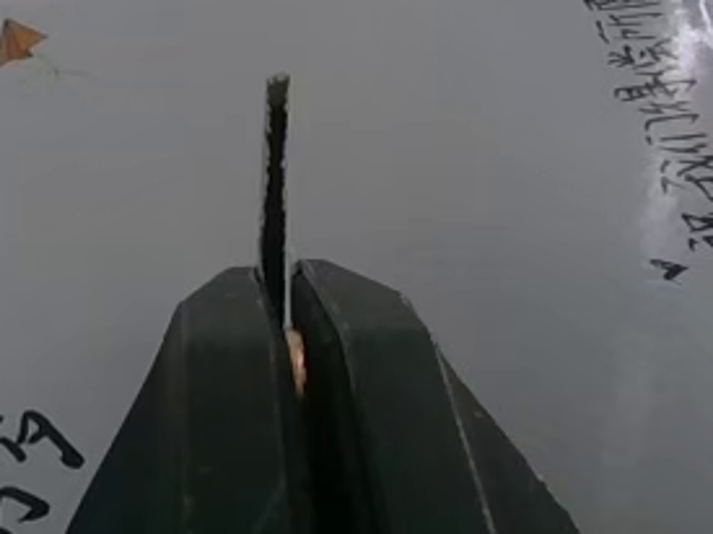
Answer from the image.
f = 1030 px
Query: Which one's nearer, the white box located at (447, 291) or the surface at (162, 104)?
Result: I'd say the white box located at (447, 291).
